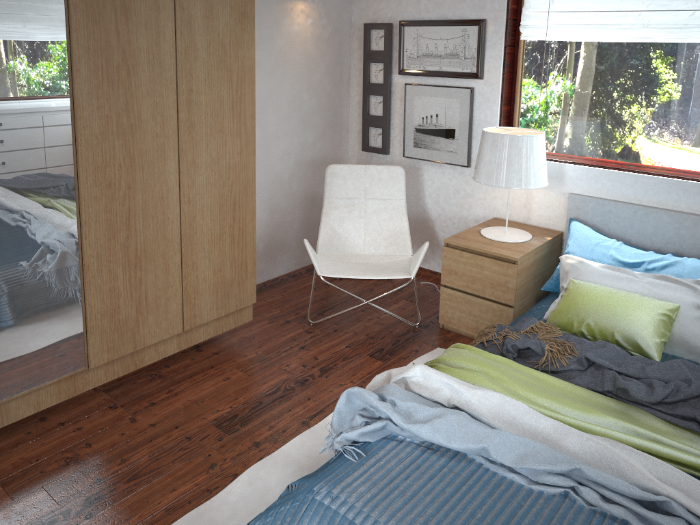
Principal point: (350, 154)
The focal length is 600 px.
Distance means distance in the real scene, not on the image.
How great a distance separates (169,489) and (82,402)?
0.72 meters

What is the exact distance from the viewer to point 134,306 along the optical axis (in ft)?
8.24

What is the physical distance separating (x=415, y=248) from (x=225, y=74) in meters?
2.02

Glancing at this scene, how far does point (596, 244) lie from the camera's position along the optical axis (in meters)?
3.06

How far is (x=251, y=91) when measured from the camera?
285 cm

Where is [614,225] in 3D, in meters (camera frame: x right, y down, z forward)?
(1.43, 0.38, 3.22)

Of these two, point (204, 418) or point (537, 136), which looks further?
point (537, 136)

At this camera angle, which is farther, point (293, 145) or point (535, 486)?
point (293, 145)

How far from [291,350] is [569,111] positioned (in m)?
2.06

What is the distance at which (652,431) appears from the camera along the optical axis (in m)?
1.86

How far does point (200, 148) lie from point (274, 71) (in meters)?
1.20

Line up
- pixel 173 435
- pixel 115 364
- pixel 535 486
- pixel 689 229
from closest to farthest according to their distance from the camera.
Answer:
1. pixel 535 486
2. pixel 173 435
3. pixel 115 364
4. pixel 689 229

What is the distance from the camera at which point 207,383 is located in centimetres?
272

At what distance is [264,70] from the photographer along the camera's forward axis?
12.1 feet

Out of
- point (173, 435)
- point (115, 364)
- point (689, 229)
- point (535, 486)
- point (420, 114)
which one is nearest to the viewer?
point (535, 486)

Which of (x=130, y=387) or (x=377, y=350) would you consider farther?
(x=377, y=350)

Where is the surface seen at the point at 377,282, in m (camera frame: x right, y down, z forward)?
(0.18, 0.85, 3.95)

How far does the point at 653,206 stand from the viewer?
3118 millimetres

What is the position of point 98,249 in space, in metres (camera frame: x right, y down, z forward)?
(-0.99, 0.37, 2.35)

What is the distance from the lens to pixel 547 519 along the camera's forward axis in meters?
1.58

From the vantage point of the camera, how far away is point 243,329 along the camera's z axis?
325cm

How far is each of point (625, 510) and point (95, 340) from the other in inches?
76.4

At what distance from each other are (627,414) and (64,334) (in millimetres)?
2046
